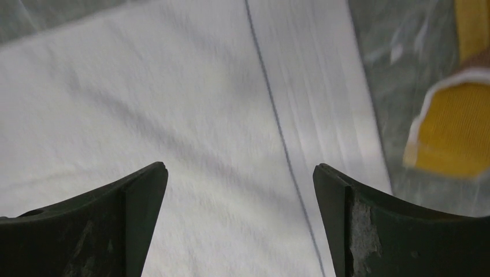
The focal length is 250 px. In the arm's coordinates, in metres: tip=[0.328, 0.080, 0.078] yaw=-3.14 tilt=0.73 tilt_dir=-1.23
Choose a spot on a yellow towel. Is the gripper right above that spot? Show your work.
Yellow towel: at (448, 144)
Spot straight below the gripper: (266, 144)
Gap right in the picture: about 0.128 m
Gap up in the picture: about 0.011 m
Picture right, in the arm's axes = (cos(yaw), sin(yaw)) = (cos(-3.14), sin(-3.14)) = (-1.000, -0.002)
Picture up, in the arm's axes = (-sin(yaw), cos(yaw)) = (0.002, -1.000)
Move = gap right * picture right + gap up * picture up = 0.128 * (-1.000, -0.002) + 0.011 * (0.002, -1.000) = (-0.128, -0.011) m
Goal = tip + move = (0.328, 0.080) + (-0.128, -0.011) = (0.200, 0.069) m
Length of the move = sqrt((-0.128)^2 + (-0.011)^2) = 0.128 m
Lined up (within 0.02 m)? 0.128 >= 0.02, so no
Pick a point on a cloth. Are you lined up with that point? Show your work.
Cloth: at (140, 86)
Spot straight below the gripper: (266, 144)
Gap right in the picture: about -0.123 m
Gap up in the picture: about 0.049 m
Picture right, in the arm's axes = (cos(yaw), sin(yaw)) = (cos(-3.14), sin(-3.14)) = (-1.000, -0.002)
Picture up, in the arm's axes = (-sin(yaw), cos(yaw)) = (0.002, -1.000)
Move = gap right * picture right + gap up * picture up = -0.123 * (-1.000, -0.002) + 0.049 * (0.002, -1.000) = (0.123, -0.049) m
Goal = tip + move = (0.328, 0.080) + (0.123, -0.049) = (0.451, 0.031) m
Length of the move = sqrt(0.123^2 + (-0.049)^2) = 0.132 m
Lined up (within 0.02 m)? 0.132 >= 0.02, so no
